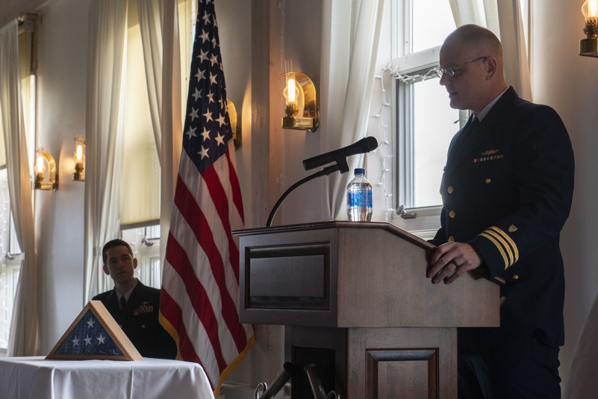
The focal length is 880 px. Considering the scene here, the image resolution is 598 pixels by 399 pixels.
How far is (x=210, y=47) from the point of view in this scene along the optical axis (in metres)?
5.05

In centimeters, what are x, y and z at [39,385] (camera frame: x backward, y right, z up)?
(-322, -95, -68)

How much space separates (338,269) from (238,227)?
3039 millimetres

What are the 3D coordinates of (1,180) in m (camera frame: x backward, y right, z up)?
(-8.86, -2.99, 0.19)

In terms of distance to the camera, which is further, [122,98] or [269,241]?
[122,98]

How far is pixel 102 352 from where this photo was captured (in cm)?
359

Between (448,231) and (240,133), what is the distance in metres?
2.73

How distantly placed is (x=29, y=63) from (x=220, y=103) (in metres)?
3.77

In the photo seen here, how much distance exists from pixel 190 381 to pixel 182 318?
4.27ft

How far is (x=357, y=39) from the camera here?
13.5 feet

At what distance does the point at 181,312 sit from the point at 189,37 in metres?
1.87

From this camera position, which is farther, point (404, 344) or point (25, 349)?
point (25, 349)

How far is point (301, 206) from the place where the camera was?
4.64 meters

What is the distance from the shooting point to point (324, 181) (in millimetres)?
4284

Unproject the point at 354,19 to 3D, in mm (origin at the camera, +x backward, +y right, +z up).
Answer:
(-4183, 263, 857)

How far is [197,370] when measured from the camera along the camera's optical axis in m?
3.53

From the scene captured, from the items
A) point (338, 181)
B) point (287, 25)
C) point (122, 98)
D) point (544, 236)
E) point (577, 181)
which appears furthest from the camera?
point (122, 98)

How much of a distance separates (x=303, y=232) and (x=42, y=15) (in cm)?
673

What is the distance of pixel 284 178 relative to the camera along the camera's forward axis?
15.7ft

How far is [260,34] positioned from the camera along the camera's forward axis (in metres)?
4.86

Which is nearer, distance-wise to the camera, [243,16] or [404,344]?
[404,344]

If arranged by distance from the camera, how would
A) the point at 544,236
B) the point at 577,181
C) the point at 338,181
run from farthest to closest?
the point at 338,181 → the point at 577,181 → the point at 544,236

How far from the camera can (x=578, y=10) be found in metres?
3.01
